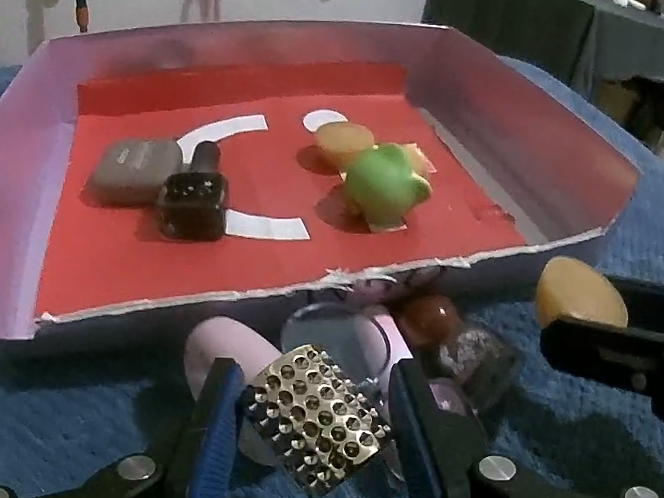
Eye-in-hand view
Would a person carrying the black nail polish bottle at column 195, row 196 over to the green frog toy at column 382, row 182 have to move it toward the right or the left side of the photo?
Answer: Right
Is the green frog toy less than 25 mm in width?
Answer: No
